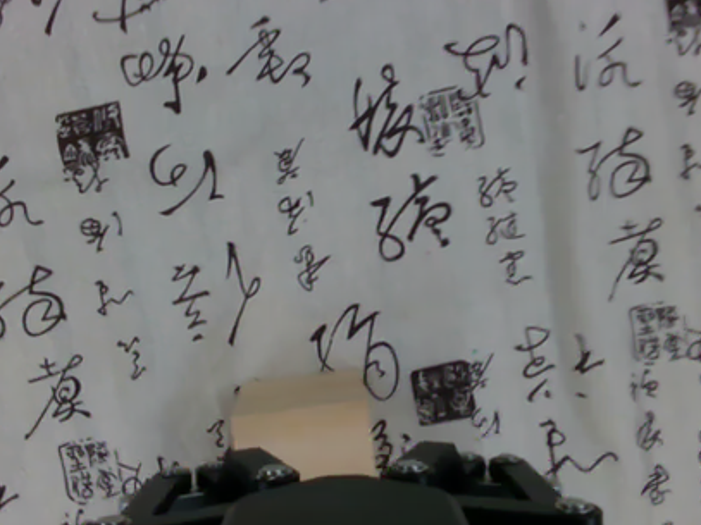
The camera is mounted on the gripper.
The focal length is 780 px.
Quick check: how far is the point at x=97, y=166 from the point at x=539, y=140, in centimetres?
Approx. 21.4 centimeters
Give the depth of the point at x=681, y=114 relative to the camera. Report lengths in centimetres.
Approx. 38.3 centimeters
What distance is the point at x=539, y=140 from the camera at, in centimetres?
Approx. 38.1 centimeters
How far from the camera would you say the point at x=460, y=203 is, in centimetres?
Approx. 38.2 centimeters
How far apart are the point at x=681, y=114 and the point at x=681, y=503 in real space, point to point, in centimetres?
Approx. 19.9 centimeters
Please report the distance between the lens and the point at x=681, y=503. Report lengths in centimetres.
Approx. 40.6 centimeters
